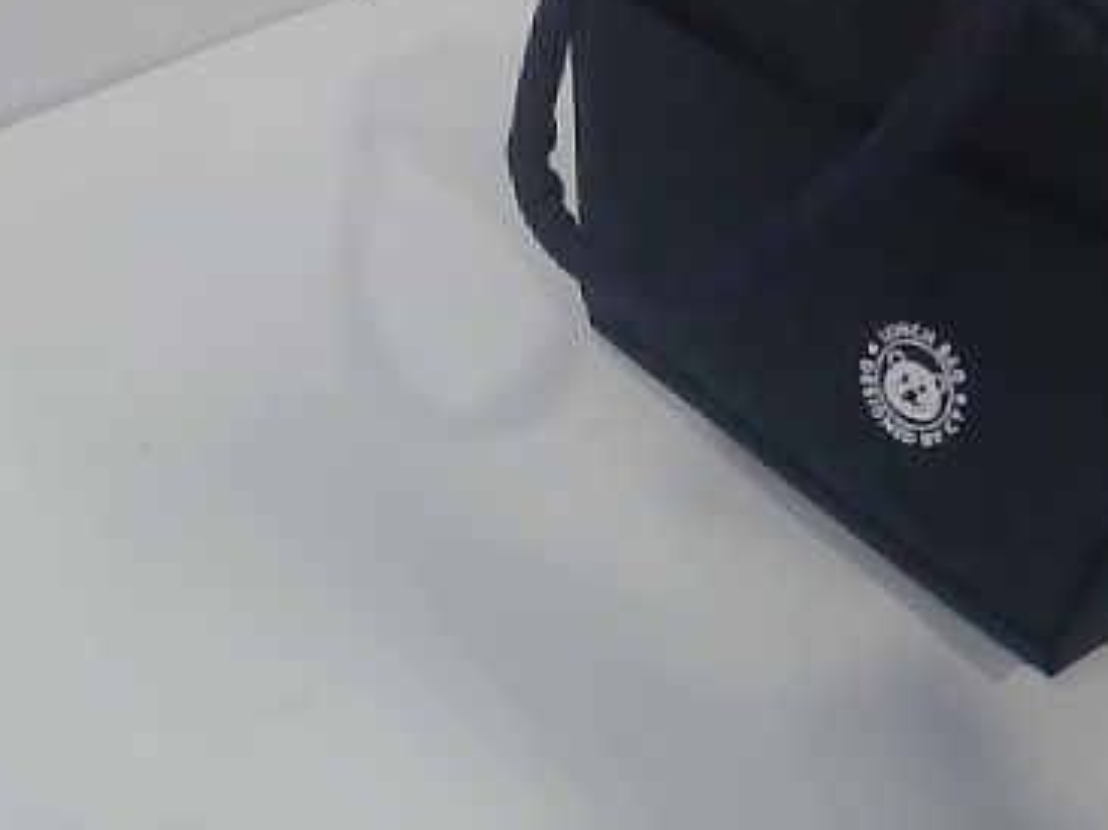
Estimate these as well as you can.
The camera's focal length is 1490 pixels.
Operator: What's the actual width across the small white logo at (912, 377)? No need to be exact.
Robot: 3 centimeters
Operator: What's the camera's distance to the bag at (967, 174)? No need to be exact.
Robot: 32 centimeters
